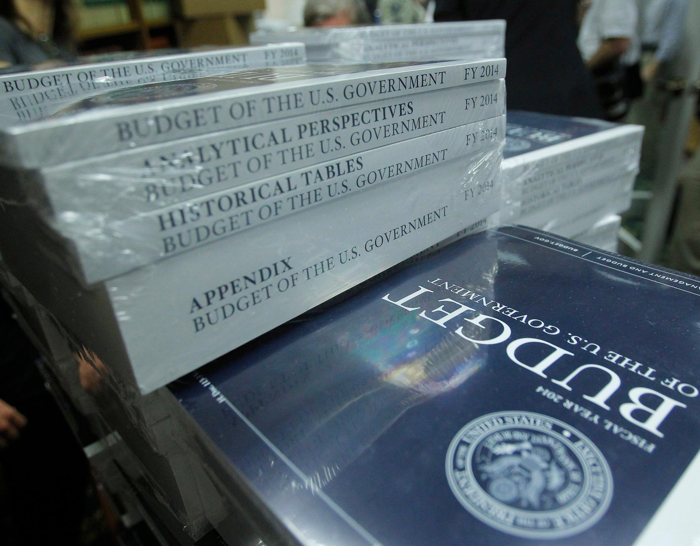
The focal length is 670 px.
the presidential seal emblem seen at (528,475) est. width (cm) ... 6.8
